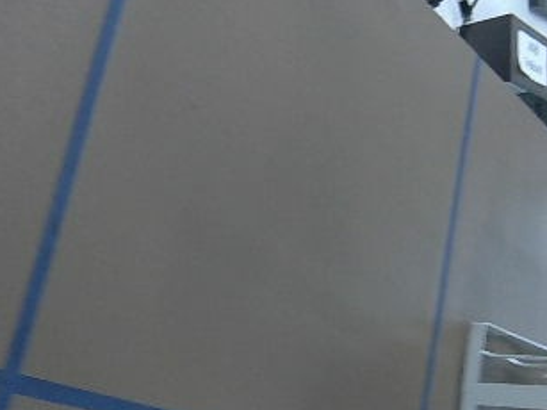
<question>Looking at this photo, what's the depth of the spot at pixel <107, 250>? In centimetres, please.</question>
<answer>About 45.8 centimetres.</answer>
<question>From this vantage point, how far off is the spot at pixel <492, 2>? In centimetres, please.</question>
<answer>That's 107.3 centimetres.</answer>
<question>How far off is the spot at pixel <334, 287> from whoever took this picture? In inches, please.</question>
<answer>The camera is 24.1 inches from the spot at pixel <334, 287>.</answer>
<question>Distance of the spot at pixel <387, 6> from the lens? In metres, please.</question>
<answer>The camera is 0.692 metres from the spot at pixel <387, 6>.</answer>
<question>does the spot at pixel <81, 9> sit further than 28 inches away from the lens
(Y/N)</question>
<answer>N</answer>
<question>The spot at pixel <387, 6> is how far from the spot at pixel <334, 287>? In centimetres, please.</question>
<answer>Just about 24.5 centimetres.</answer>
